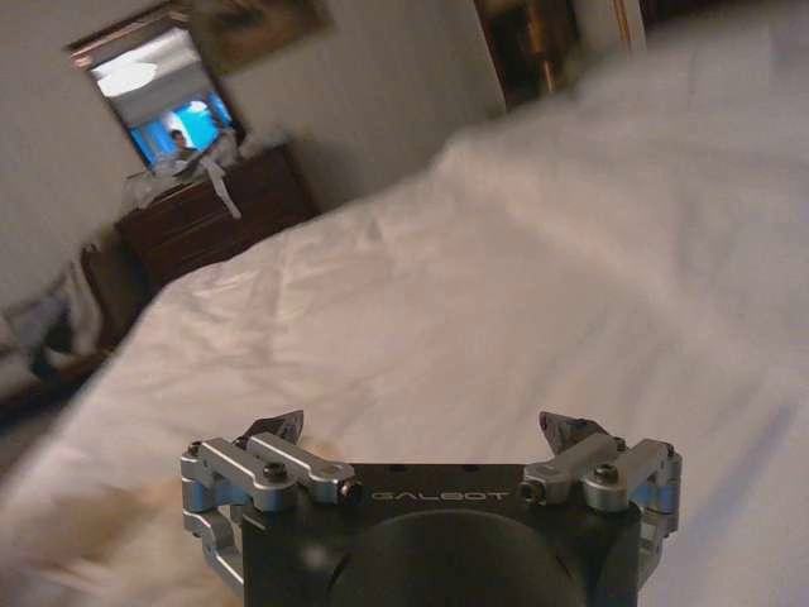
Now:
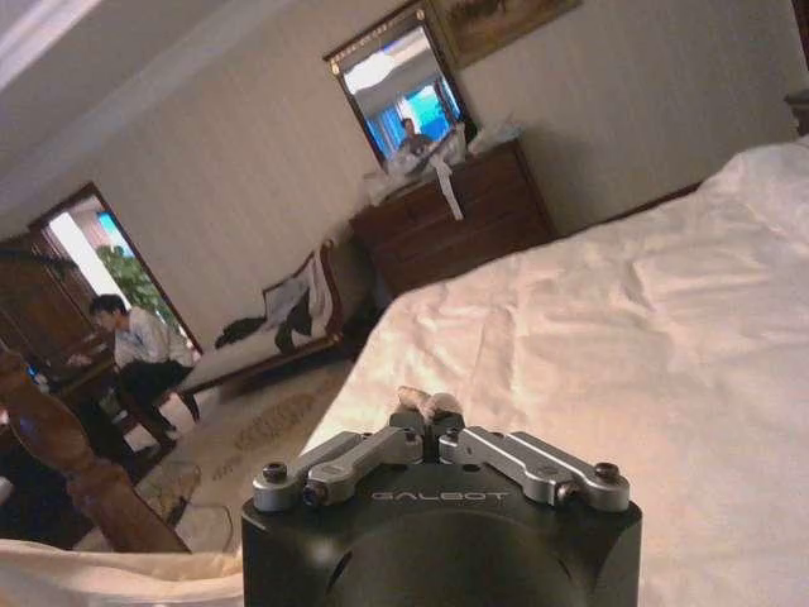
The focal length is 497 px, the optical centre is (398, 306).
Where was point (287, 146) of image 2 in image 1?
[26, 144]
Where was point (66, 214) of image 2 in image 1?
out of view
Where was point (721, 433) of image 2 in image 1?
[419, 296]
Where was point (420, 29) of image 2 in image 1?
[180, 32]
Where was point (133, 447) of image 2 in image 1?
out of view
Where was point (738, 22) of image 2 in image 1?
[454, 57]
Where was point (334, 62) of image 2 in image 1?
[79, 54]
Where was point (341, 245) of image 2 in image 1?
[106, 251]
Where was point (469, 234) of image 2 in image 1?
[247, 234]
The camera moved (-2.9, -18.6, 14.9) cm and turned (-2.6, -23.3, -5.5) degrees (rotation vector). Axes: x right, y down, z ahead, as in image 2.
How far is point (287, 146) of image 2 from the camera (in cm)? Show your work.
In image 1: (26, 144)
Lens distortion: small
With the camera's turn undone = (26, 144) rotated by (2.6, 23.3, 5.5) degrees = (290, 128)
Parallax in y = 128 - 146 = -18 px
Pixels from centre = 128 - 306 = -178 px
Depth = (focal length * move down - pixels from centre * move ahead) / parallax = (497 * (-18.6) - (-178) * 14.9) / (-18) = (-9244.2 - (-2652.2)) / (-18) = -6592 / (-18) = 366.2 cm
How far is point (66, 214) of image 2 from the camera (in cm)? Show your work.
In image 1: out of view, so can't triangulate
Depth by eye ~ 448.2 cm
